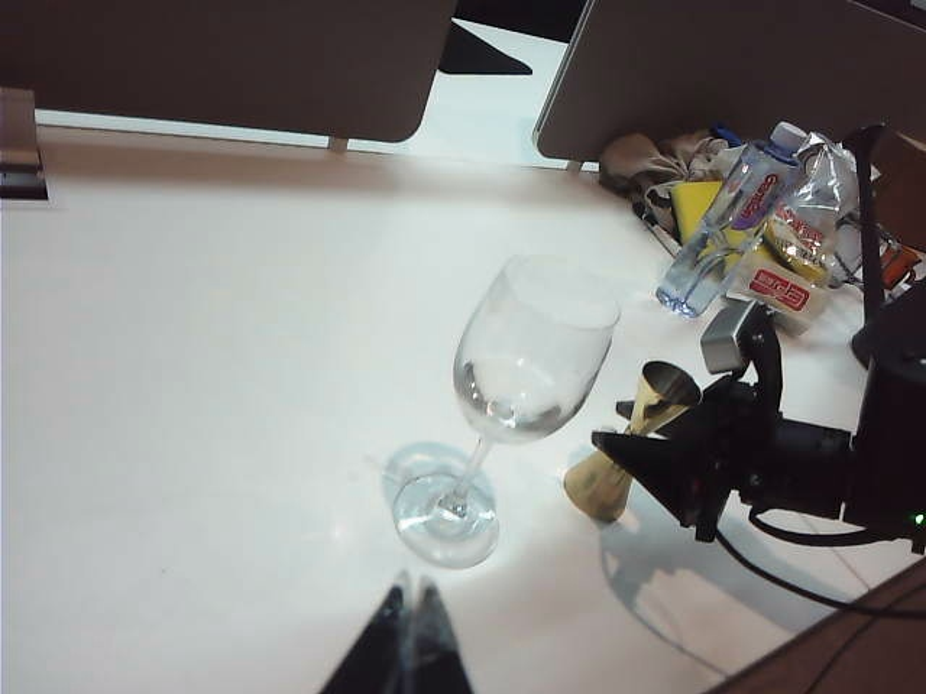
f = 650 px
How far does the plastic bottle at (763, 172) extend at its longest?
~233 millimetres
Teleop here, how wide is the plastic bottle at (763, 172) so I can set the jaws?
~63 millimetres
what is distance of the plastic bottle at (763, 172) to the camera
~687 millimetres
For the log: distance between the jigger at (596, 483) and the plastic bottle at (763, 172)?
~404 millimetres
